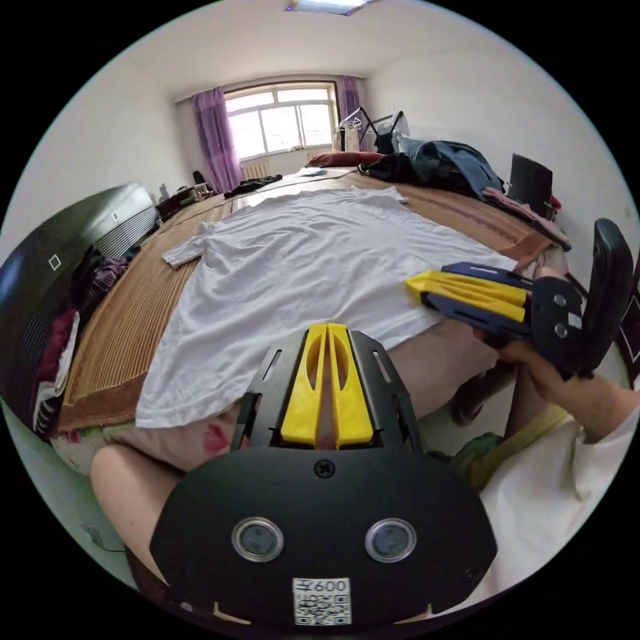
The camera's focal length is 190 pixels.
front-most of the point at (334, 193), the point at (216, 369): the point at (216, 369)
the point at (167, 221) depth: 136.0 cm
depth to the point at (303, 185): 95.6 cm
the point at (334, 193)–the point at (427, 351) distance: 80.9 cm
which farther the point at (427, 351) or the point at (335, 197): the point at (335, 197)
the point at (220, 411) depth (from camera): 17.8 cm
